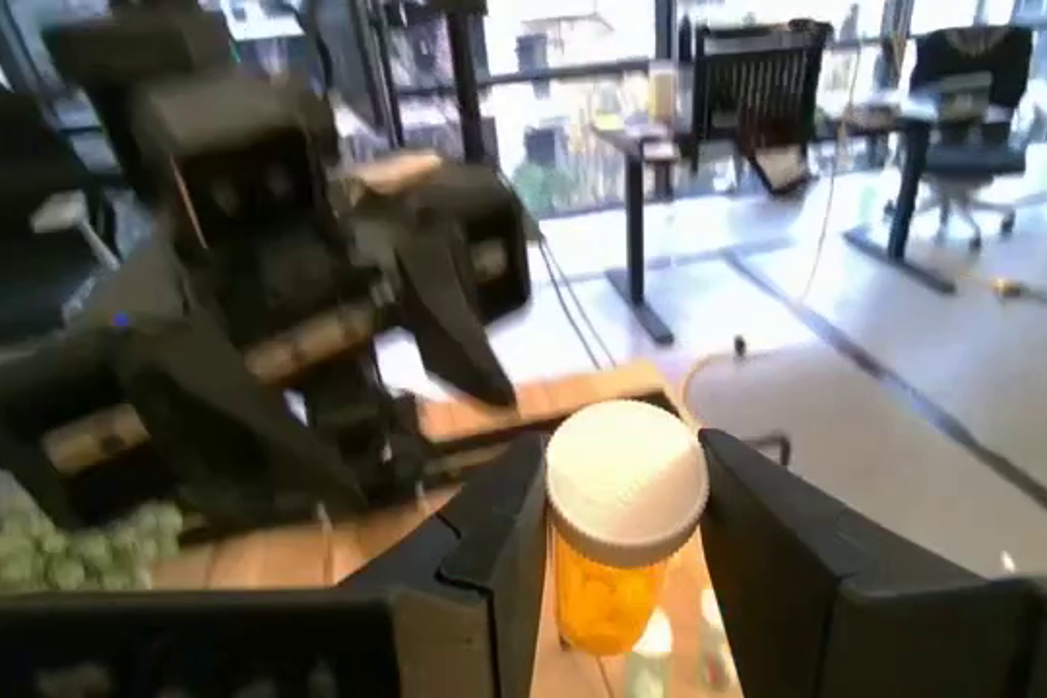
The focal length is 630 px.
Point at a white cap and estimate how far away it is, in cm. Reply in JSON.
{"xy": [625, 458], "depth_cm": 10.0}
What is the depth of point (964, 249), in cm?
319.5
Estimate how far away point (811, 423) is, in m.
2.123
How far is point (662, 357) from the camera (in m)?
2.527
